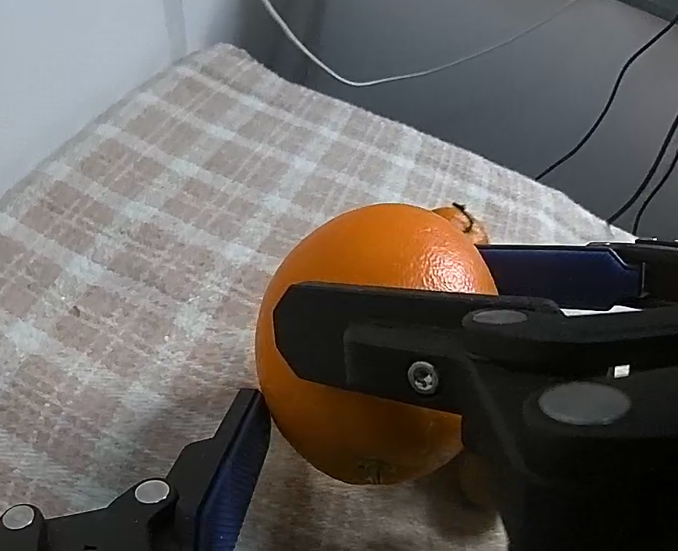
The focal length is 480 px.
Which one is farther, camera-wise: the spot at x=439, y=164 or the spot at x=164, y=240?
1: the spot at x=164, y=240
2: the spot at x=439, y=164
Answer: 2: the spot at x=439, y=164
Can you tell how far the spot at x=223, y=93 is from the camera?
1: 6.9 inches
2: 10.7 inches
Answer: 2: 10.7 inches
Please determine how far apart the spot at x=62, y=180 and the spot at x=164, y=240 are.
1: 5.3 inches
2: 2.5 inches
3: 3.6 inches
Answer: 2: 2.5 inches
